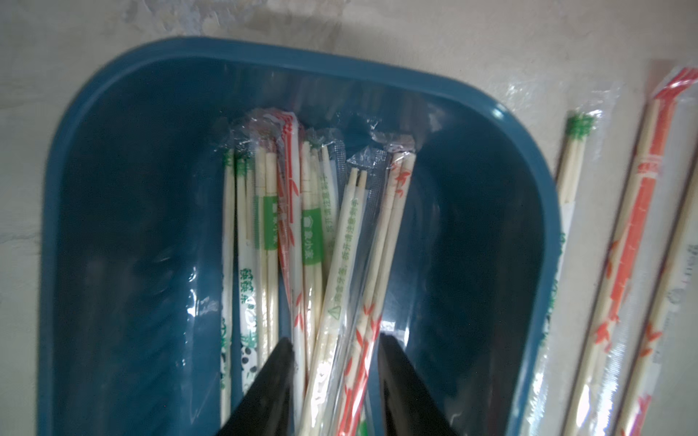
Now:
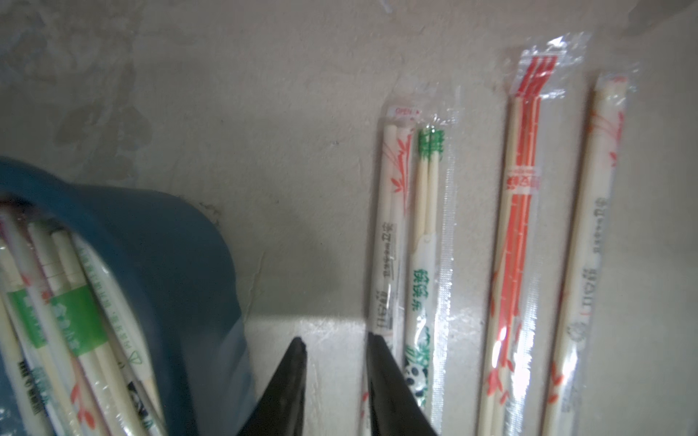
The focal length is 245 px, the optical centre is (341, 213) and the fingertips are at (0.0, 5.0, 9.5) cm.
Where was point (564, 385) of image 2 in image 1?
[658, 340]
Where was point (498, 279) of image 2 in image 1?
[619, 247]
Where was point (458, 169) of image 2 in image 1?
[597, 152]
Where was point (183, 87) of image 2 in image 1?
[381, 52]
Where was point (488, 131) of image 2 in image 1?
[625, 124]
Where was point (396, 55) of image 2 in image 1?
[562, 52]
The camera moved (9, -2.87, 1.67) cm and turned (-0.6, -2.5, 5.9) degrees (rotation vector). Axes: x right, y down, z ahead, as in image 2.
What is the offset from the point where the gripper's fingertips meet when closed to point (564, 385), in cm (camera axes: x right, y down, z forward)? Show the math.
Match in image 1: (658, 340)
Lens distortion: small
With the camera's turn undone = (658, 340) rotated by (0.6, 2.5, -5.9) degrees = (699, 309)
Shift in x = 699 - 564 = 135 px
Pixels from centre = 699 - 341 = 358 px
Depth = (focal length * move right - pixels from centre * move ahead) / shift = (245 * 9 - 358 * 1.67) / 135 = (2205 - 597.86) / 135 = 1607.14 / 135 = 11.9 cm
Right of the camera ≈ 10.9 cm
Down from the camera ≈ 7.9 cm
From the fingertips = (right, down, depth) - fingertips = (10.9, 7.9, 11.9) - (0.0, 5.0, 9.5) = (10.9, 2.9, 2.4) cm
Would closing now pinch that exact spot? no
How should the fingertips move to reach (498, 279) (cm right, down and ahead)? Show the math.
Match in image 1: (619, 247)
Lens distortion: small
With the camera's turn undone = (619, 247) rotated by (0.6, 2.5, -5.9) degrees = (647, 215)
Shift in x = 647 - 498 = 149 px
Pixels from centre = 647 - 341 = 306 px
Depth = (focal length * move right - pixels from centre * move ahead) / shift = (245 * 9 - 306 * 1.67) / 149 = (2205 - 511.02) / 149 = 1693.98 / 149 = 11.4 cm
Right of the camera ≈ 7.4 cm
Down from the camera ≈ 2.9 cm
From the fingertips = (right, down, depth) - fingertips = (7.4, 2.9, 11.4) - (0.0, 5.0, 9.5) = (7.4, -2.1, 1.9) cm
Would closing now pinch that exact spot? no
